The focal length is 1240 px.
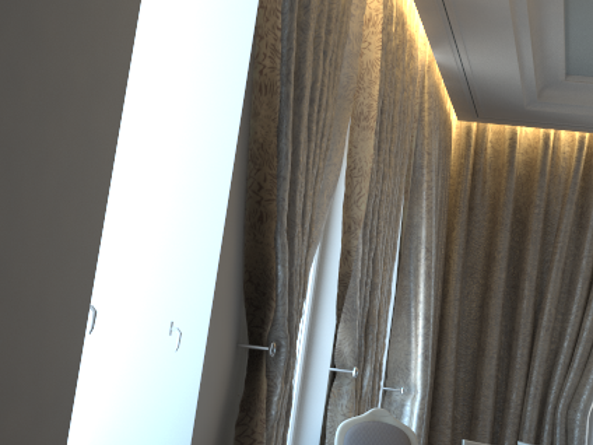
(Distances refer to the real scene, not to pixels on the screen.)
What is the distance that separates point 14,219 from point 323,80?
306 cm

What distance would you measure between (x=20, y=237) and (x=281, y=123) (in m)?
2.32

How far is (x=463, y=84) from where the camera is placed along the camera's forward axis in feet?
34.9

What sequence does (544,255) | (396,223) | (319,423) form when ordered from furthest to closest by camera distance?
(544,255) → (396,223) → (319,423)

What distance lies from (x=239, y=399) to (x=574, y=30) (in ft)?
15.8

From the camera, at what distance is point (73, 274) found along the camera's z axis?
4059mm

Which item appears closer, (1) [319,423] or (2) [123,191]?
(2) [123,191]

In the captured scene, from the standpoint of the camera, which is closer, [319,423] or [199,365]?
[199,365]

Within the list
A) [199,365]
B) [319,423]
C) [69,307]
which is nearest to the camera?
[69,307]

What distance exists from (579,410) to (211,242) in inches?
254

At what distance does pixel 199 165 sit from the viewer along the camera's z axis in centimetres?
568

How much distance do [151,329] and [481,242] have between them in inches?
268

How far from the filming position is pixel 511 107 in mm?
11150

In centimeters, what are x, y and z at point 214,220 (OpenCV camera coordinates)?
(-37, -1, 562)

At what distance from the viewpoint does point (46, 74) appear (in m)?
3.72

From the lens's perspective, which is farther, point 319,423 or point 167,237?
point 319,423

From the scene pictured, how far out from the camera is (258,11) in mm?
5756

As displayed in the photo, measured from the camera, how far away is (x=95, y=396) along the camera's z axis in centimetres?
560

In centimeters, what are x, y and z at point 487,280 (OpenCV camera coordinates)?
(181, 55, 1165)

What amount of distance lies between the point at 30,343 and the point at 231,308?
212cm

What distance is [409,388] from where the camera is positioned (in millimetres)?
10611

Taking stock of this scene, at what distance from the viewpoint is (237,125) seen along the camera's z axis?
5667 millimetres

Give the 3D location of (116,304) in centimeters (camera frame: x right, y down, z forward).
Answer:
(-81, 37, 565)
